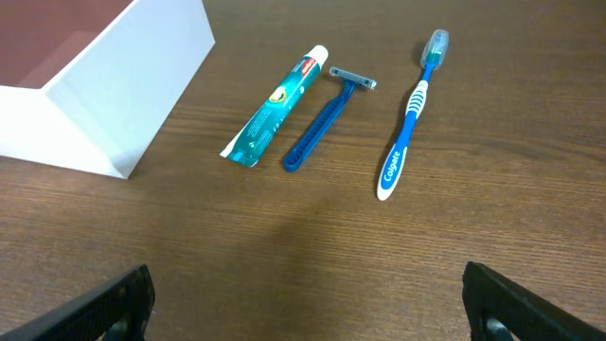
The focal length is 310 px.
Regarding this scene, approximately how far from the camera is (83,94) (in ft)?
0.66

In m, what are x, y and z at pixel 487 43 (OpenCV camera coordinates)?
(0.195, -0.131, 0.317)

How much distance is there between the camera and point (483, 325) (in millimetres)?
83

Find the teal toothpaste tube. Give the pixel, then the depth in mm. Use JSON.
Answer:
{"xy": [276, 106], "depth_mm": 264}

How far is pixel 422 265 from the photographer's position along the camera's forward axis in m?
0.20

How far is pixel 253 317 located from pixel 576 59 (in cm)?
36.9

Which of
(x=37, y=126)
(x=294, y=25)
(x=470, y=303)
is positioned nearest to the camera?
(x=470, y=303)

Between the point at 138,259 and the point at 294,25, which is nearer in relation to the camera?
the point at 138,259

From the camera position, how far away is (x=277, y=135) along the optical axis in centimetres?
26.7

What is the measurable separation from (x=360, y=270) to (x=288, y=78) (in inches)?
6.92

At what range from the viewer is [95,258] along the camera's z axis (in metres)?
0.22

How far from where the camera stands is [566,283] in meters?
0.18

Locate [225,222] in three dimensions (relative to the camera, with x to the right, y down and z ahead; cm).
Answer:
(-5.4, 3.8, 22.4)

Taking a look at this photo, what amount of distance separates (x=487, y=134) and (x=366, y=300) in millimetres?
170

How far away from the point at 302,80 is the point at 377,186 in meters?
0.12

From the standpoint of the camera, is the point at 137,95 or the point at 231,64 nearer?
the point at 137,95

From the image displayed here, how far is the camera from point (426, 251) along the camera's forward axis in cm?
20.0

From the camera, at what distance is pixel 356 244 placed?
0.21m
